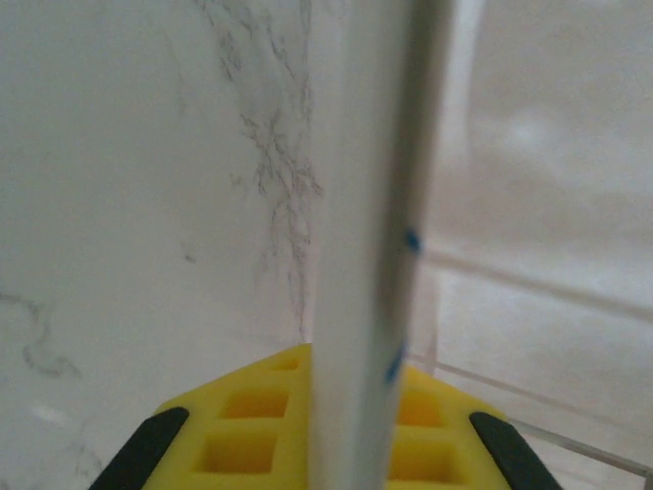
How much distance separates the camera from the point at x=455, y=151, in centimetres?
37.7 cm
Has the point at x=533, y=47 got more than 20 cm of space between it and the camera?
yes
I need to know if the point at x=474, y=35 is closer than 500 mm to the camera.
yes
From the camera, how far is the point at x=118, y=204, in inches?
4.2 in
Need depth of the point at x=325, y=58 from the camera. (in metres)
0.203 m
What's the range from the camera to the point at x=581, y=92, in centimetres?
30.2 cm
